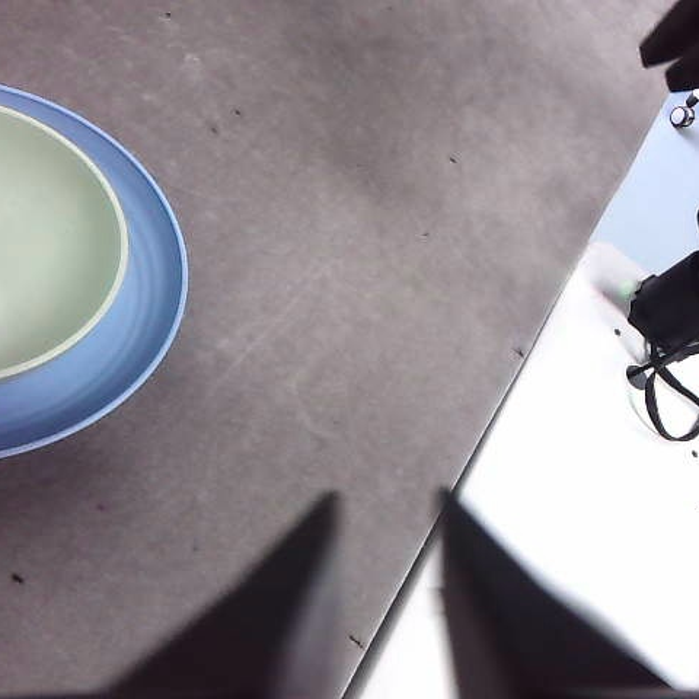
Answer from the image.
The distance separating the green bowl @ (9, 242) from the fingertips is 29.5 cm.
